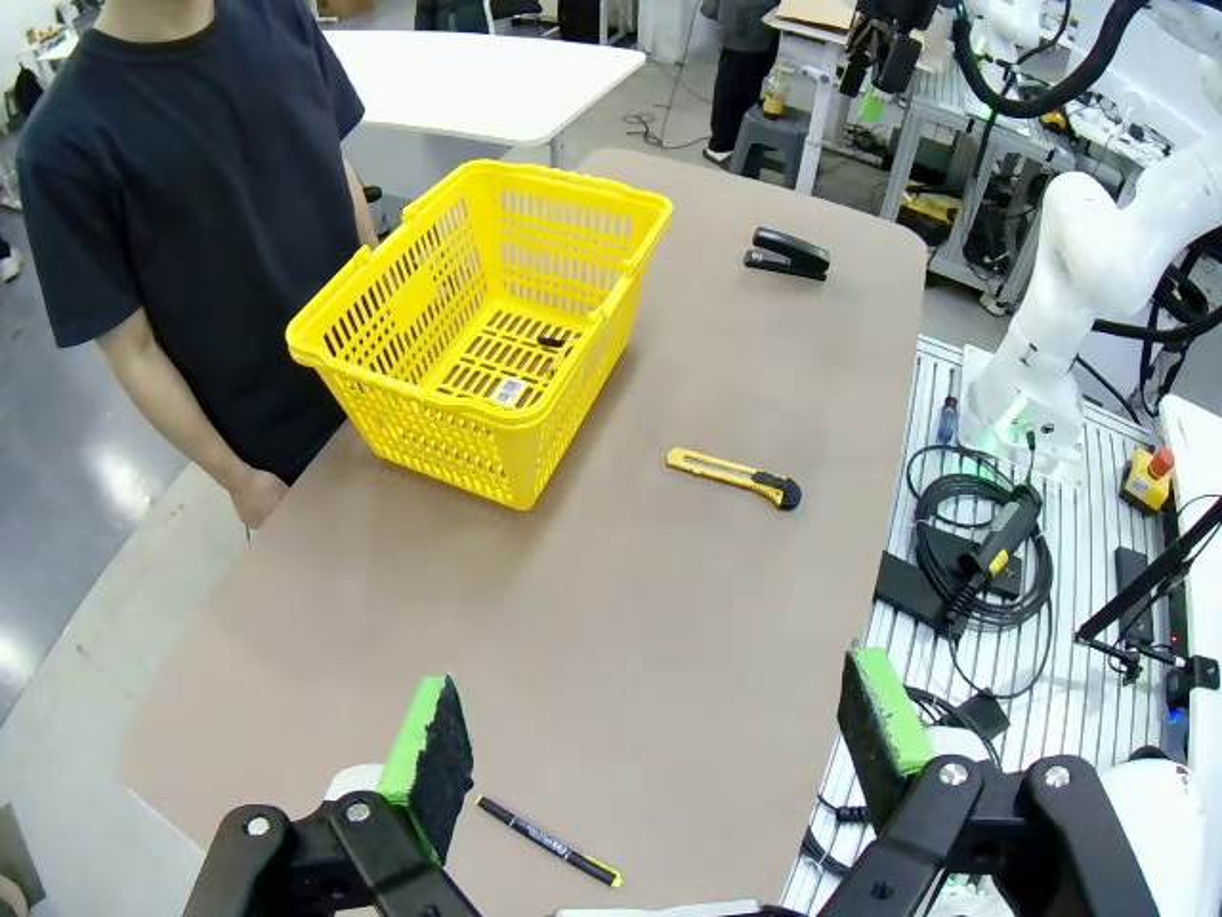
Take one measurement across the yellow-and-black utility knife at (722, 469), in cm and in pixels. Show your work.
Real size ≈ 14.2 cm
Opposite edges: (673, 450), (799, 499)
Size in the image = sqrt((799 - 673)^2 + (499 - 450)^2) = 135 px
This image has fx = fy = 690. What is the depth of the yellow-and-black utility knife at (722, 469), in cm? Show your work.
Distance from the camera = focal length * real size / size in the image = 690 * 14.2 / 135 = 72.6 cm
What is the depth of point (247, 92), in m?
0.575
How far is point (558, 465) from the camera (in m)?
0.717
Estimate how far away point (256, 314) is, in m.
0.717
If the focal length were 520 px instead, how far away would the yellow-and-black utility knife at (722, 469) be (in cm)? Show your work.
Distance from the camera = focal length * real size / size in the image = 520 * 14.2 / 135 = 54.7 cm
